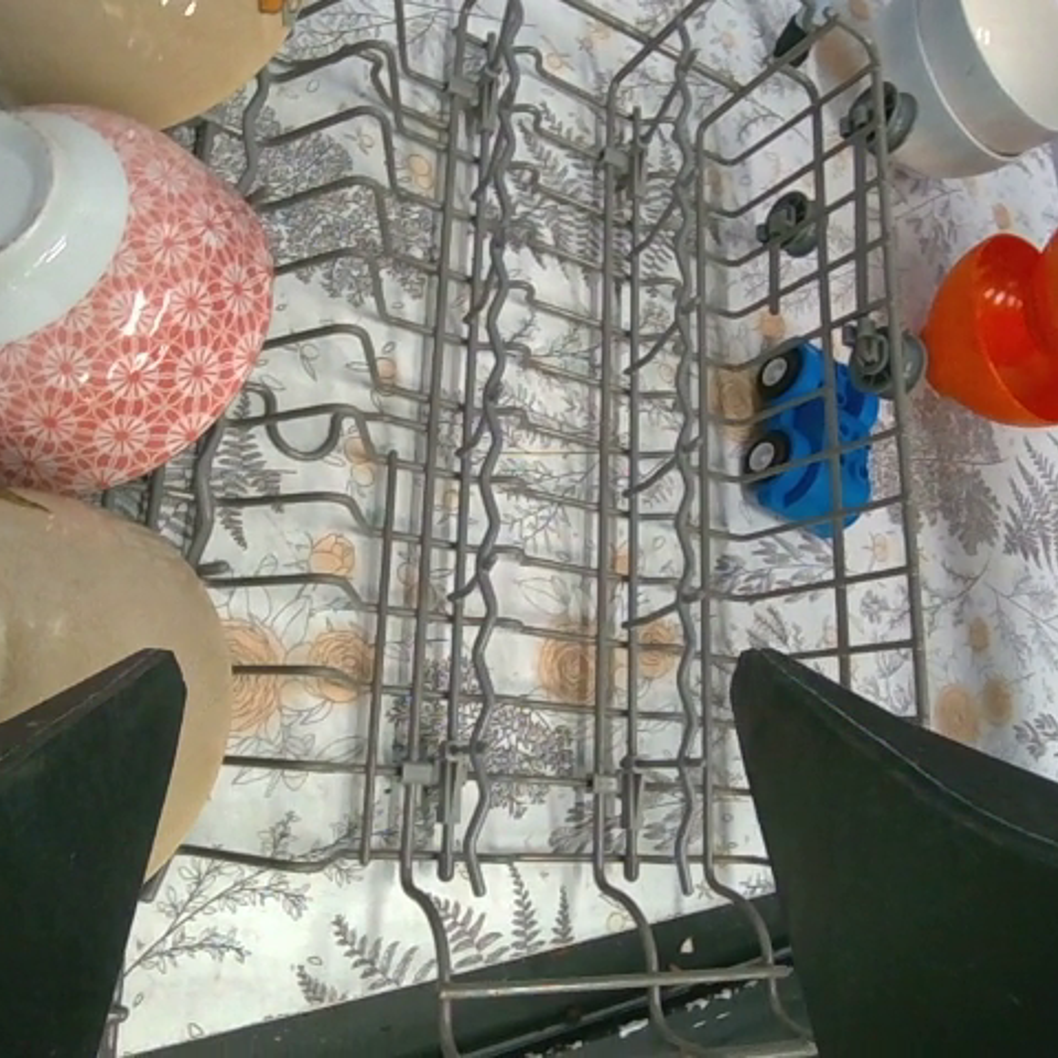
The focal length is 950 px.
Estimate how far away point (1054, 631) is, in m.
0.59
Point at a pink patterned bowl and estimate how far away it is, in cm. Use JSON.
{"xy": [65, 258], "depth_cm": 22.7}
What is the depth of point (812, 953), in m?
0.12
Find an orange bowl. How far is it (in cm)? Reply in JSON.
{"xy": [995, 369], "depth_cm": 53.9}
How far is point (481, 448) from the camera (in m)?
0.39
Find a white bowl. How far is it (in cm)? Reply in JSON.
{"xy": [1006, 65], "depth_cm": 49.8}
